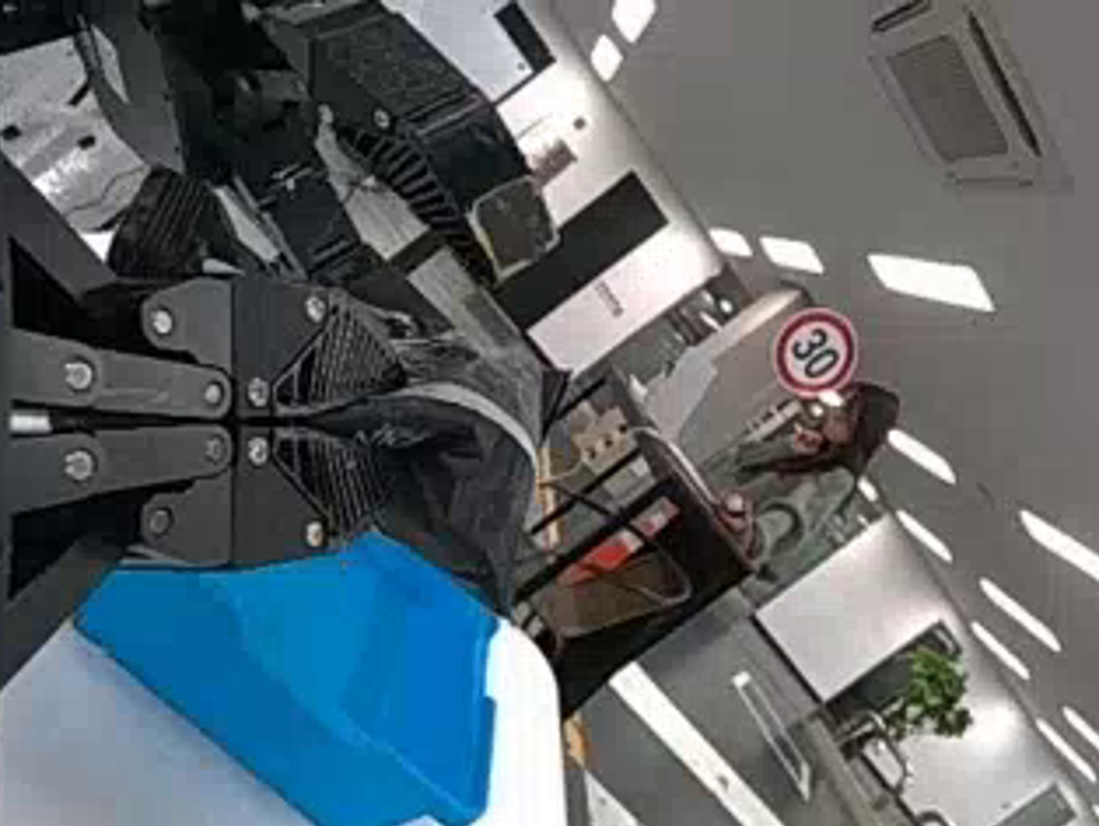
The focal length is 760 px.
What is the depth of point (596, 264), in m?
6.818
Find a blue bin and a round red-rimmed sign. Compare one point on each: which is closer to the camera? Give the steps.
Blue bin: at (316, 656), depth ≈ 48.5 cm
Round red-rimmed sign: at (817, 348), depth ≈ 381.0 cm
Comparison: 48.5 < 381.0
Closer: blue bin
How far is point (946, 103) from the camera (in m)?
3.092
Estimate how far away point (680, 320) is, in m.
6.925
